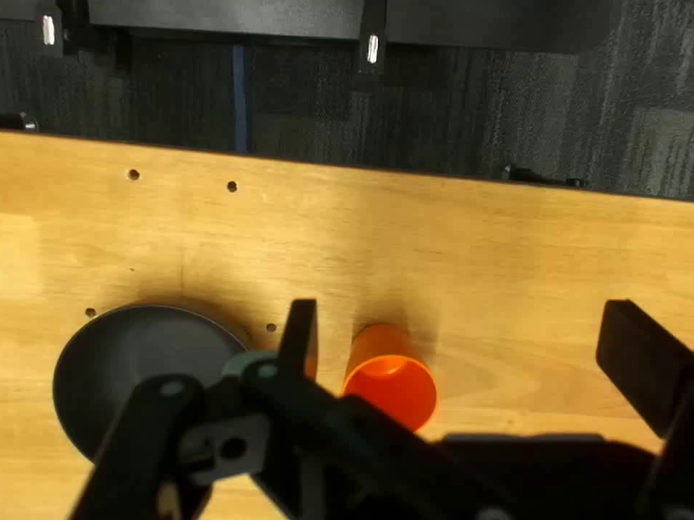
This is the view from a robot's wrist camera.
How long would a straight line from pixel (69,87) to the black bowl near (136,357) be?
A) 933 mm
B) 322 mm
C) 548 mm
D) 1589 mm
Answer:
A
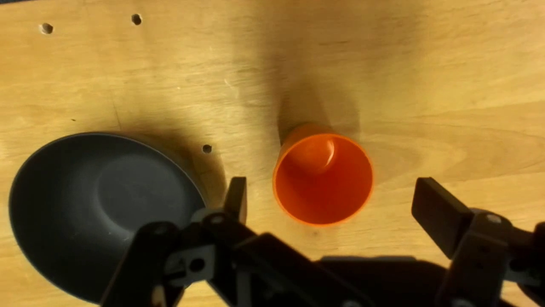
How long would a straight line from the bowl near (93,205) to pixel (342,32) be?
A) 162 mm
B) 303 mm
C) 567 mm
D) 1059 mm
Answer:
B
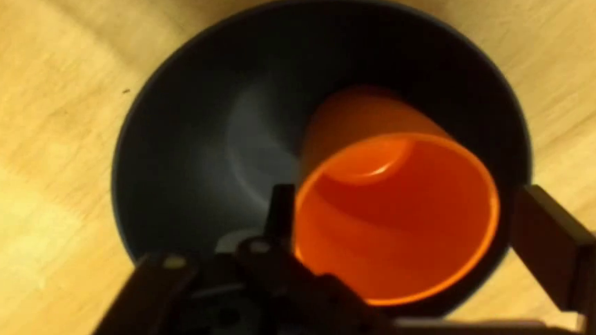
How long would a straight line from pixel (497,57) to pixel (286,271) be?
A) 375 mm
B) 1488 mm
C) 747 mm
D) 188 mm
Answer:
D
